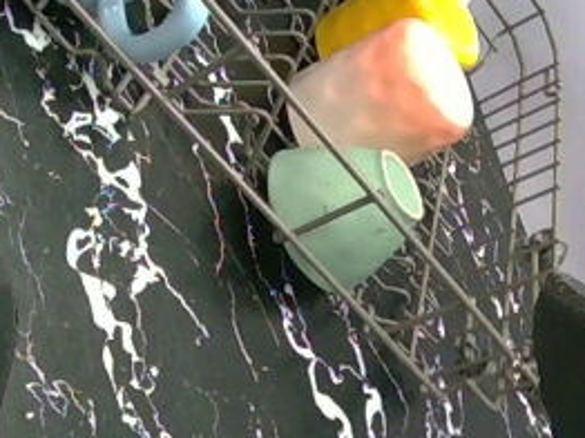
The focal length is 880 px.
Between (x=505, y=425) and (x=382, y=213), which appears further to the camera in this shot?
(x=505, y=425)

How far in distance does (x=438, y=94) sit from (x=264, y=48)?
5.21 inches

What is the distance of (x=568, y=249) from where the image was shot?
0.836 m

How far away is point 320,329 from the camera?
522 mm

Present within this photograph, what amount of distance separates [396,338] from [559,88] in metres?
0.386

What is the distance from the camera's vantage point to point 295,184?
1.580 feet

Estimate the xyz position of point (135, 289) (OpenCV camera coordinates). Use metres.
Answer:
(-0.075, 0.033, 0.418)

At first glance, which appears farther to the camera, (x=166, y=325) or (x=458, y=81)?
(x=458, y=81)

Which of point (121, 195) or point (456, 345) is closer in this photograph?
point (121, 195)

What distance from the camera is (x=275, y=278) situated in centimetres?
50.7

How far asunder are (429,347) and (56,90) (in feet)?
1.064

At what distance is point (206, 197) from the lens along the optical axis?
0.481 metres

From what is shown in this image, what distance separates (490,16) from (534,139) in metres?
0.137

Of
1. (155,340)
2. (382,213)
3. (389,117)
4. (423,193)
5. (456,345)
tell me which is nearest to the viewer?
(155,340)

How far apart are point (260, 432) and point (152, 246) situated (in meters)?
0.110

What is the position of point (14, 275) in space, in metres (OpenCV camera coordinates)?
(-0.117, 0.024, 0.368)

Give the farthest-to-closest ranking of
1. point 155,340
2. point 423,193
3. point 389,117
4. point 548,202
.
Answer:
1. point 548,202
2. point 423,193
3. point 389,117
4. point 155,340

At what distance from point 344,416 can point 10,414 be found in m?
0.222

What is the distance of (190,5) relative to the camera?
1.303ft

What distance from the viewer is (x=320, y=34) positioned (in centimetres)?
61.9

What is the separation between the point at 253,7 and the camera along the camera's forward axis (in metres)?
0.589

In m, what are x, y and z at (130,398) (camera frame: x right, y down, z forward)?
(-0.072, 0.080, 0.395)

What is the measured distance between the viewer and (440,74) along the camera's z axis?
20.59 inches
